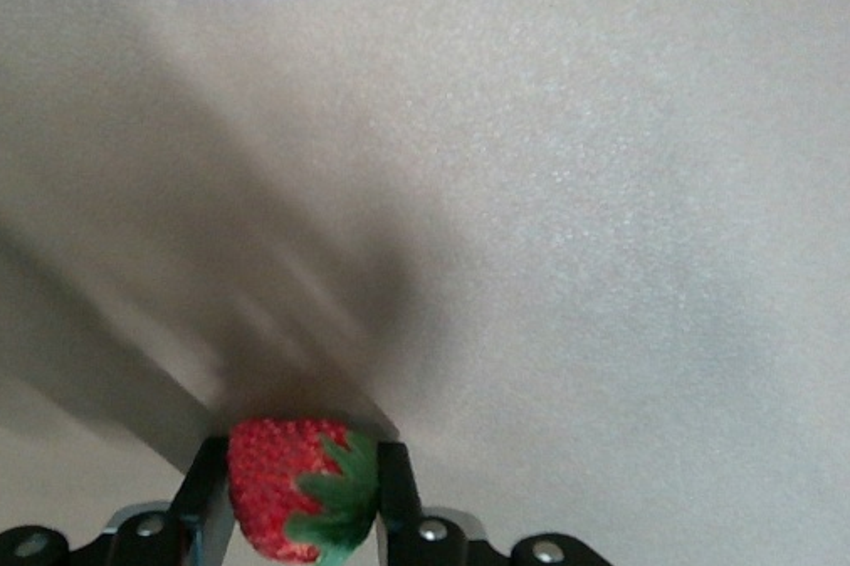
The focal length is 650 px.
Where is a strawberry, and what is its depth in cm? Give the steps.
Pixel: (301, 474)
Edge pixels: (230, 497), (377, 497)
Size in pixels = 377 − 230 = 147 px
Physical size ≈ 3.1 cm
Depth = focal length × physical size / size in pixels = 650 × 3.1 / 147 = 13.7 cm
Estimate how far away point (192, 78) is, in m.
0.116
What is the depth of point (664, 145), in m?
0.125
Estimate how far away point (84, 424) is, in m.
0.151
